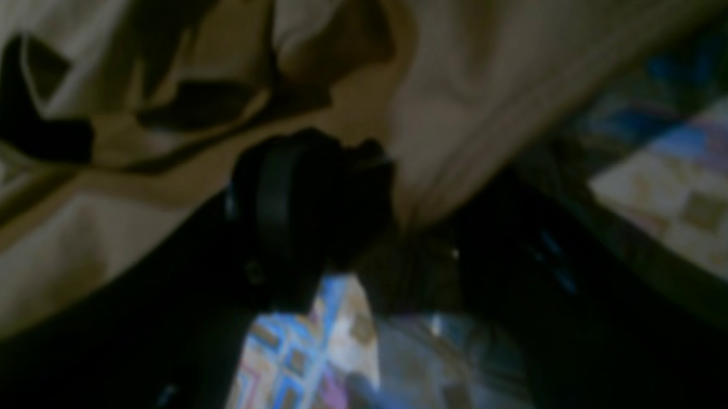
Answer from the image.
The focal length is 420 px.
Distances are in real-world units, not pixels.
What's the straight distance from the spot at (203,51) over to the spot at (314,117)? about 3.7 cm
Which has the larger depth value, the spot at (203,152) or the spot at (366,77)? the spot at (203,152)
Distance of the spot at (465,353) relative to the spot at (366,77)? about 7.9 cm
